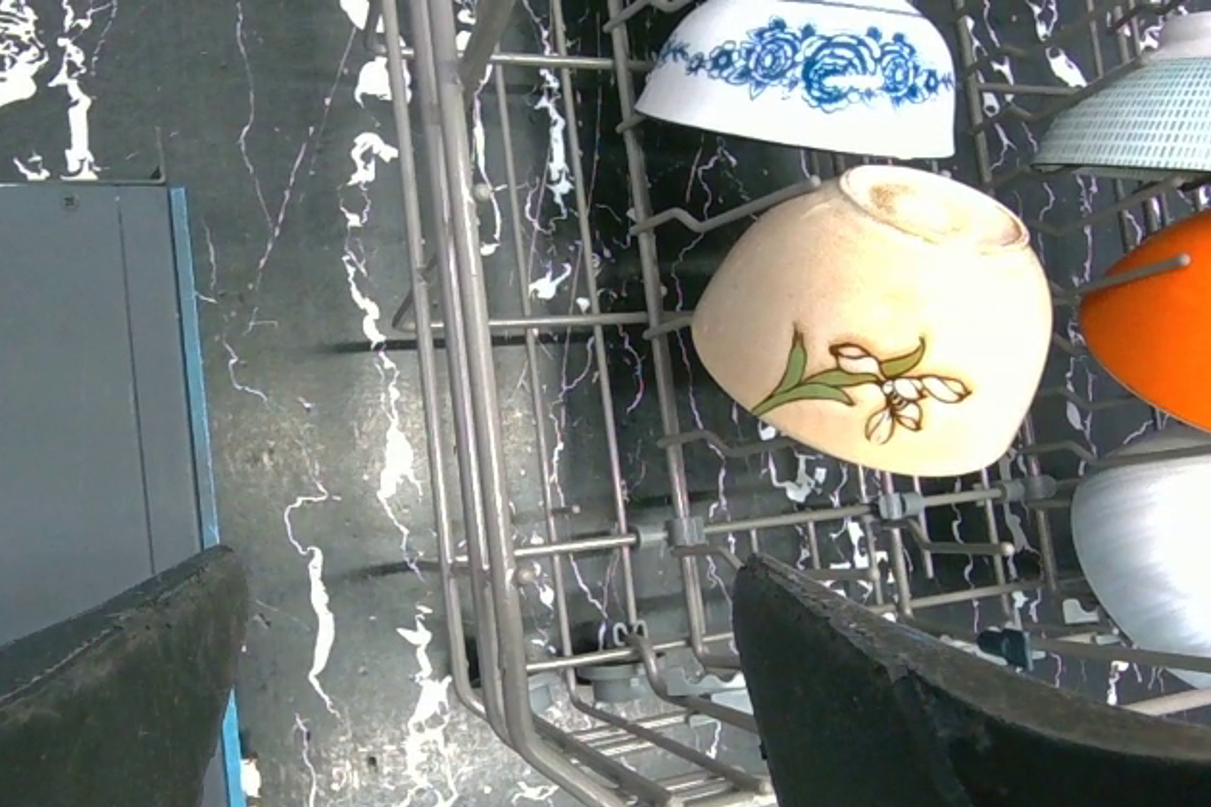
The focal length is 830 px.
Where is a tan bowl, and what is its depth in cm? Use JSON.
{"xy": [873, 312], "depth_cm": 24.1}
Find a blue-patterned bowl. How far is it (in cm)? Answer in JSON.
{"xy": [789, 72], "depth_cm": 26.5}
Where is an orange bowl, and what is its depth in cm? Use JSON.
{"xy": [1208, 335], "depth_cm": 30.2}
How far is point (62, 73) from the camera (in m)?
0.303
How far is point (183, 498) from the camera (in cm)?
26.8
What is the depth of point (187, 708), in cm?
12.2
